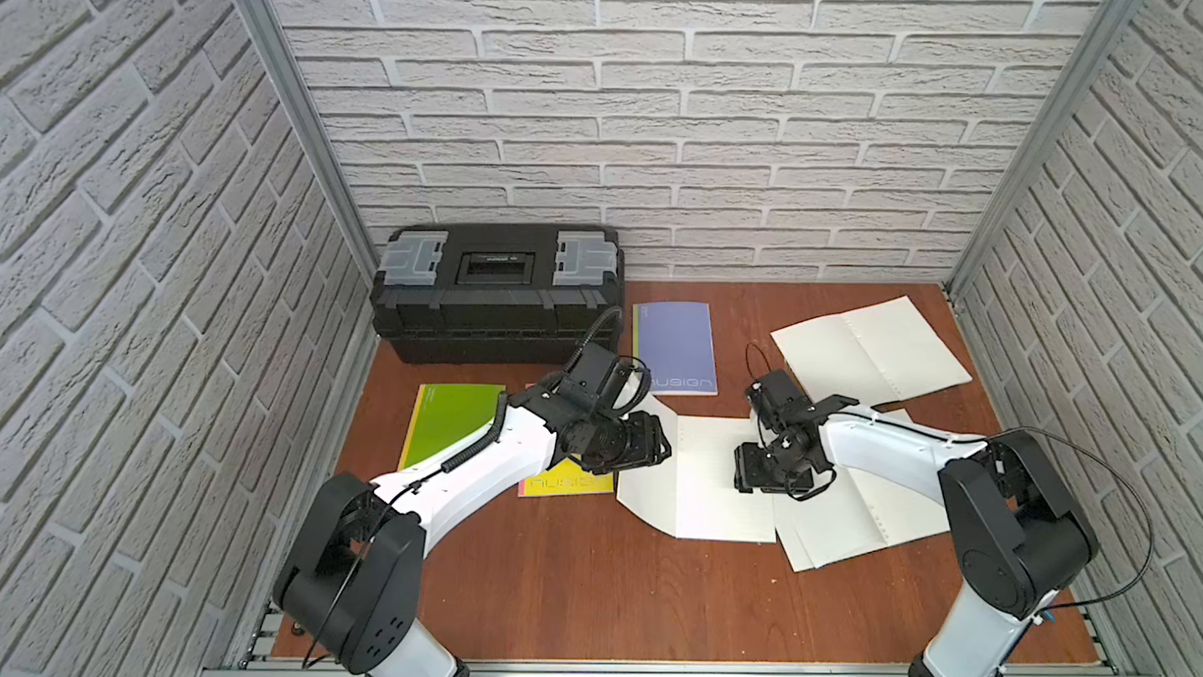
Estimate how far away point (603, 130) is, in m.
1.020
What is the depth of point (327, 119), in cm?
100.4
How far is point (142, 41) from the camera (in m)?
0.661
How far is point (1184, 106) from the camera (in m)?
0.749
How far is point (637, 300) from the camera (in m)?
1.197
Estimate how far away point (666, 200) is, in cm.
113.4
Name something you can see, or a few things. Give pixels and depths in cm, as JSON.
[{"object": "black plastic toolbox", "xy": [451, 293], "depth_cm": 97.2}]
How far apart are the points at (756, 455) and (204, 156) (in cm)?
82.4
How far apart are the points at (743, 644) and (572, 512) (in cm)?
30.3
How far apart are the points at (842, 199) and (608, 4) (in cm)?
54.0
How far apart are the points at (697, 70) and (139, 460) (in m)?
0.887
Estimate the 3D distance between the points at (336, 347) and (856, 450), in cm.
93.0
